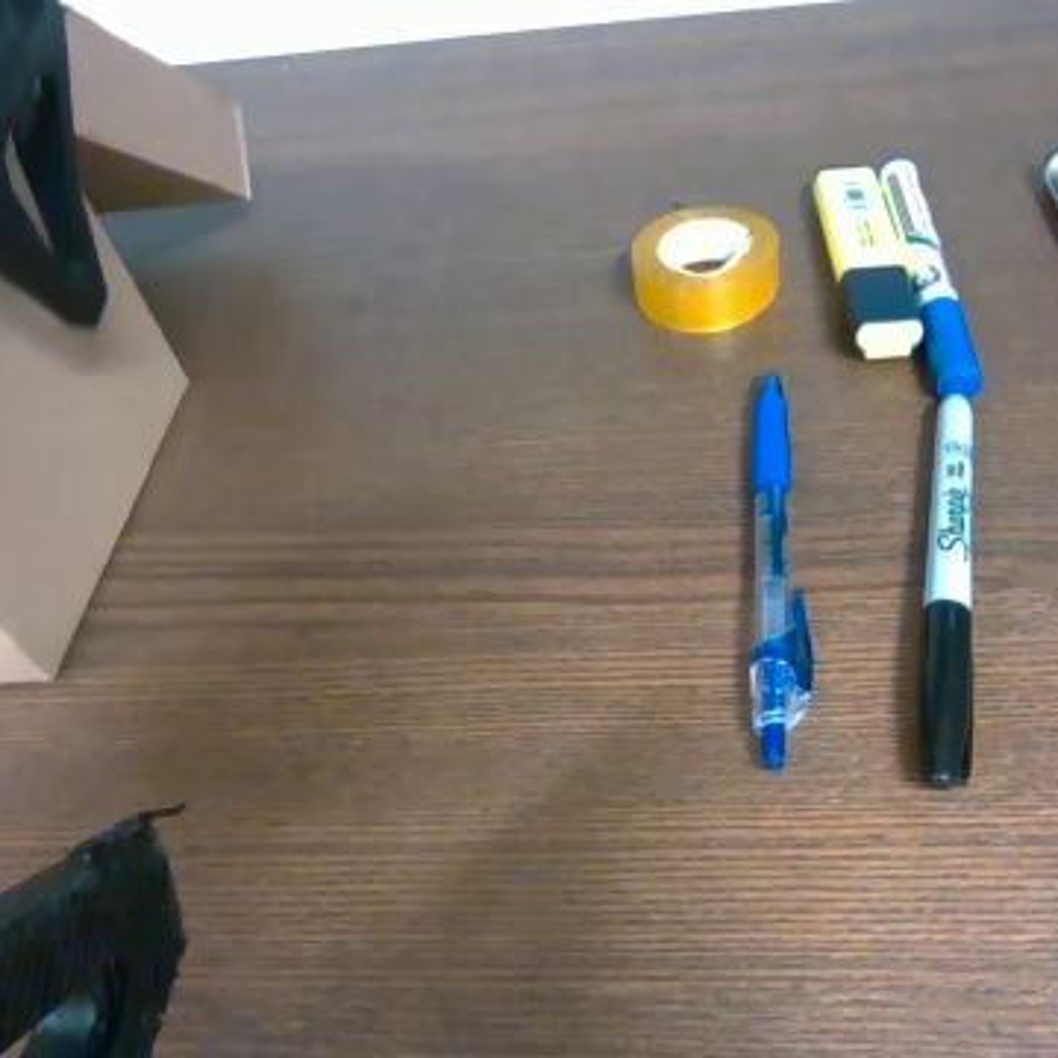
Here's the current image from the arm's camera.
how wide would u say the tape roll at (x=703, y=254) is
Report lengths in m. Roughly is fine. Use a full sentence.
The physical width of the tape roll at (x=703, y=254) comes out to 0.05 m.
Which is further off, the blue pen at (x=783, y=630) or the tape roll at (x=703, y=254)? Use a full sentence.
As for the blue pen at (x=783, y=630) and the tape roll at (x=703, y=254), the farther away is the tape roll.
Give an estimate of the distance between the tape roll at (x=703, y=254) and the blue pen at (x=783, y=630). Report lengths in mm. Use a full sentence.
Measured in 3D, the distance from the tape roll at (x=703, y=254) to the blue pen at (x=783, y=630) is 166 mm.
